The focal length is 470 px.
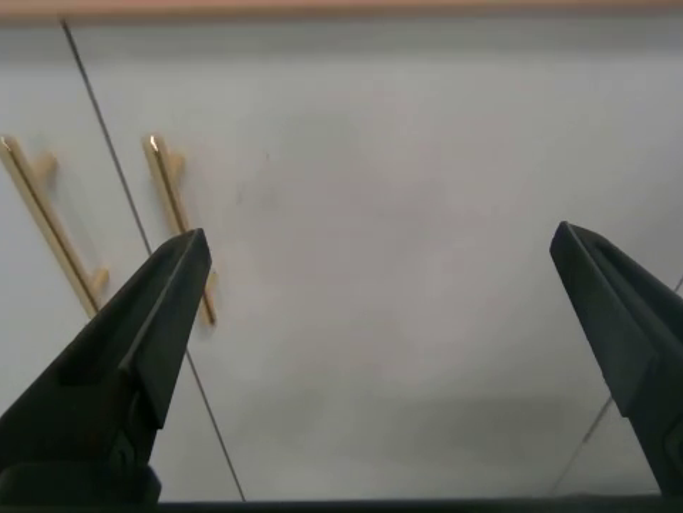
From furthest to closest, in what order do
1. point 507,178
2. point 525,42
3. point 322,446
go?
point 322,446 > point 507,178 > point 525,42

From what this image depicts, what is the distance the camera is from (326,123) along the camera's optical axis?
0.242m

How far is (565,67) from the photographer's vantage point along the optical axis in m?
0.223

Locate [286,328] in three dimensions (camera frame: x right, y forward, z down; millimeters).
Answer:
(-42, 354, 55)

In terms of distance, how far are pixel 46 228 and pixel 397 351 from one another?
0.859ft

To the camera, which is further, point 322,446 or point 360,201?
point 322,446

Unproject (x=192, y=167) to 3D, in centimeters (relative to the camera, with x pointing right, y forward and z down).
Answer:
(-8.3, 25.8, -5.0)

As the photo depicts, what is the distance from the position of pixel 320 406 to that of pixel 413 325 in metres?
0.140

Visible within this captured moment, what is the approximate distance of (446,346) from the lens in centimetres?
37.2

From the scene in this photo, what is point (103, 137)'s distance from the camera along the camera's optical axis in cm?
24.5

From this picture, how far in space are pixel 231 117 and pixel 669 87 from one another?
0.226 meters

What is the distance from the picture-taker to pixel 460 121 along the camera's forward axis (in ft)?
0.794

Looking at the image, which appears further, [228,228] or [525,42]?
[228,228]

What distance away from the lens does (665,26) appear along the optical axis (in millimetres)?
211

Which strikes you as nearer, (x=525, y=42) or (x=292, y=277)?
(x=525, y=42)

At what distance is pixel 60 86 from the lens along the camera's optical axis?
0.741ft

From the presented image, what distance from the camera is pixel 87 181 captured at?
0.263 meters

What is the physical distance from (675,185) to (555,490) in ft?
1.555

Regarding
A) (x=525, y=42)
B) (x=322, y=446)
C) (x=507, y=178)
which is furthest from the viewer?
(x=322, y=446)

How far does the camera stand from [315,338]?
1.188 feet

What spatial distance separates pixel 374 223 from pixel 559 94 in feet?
0.402

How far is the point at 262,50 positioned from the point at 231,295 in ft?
0.568

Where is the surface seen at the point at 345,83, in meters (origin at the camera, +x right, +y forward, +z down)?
(0.002, 0.227, -0.086)
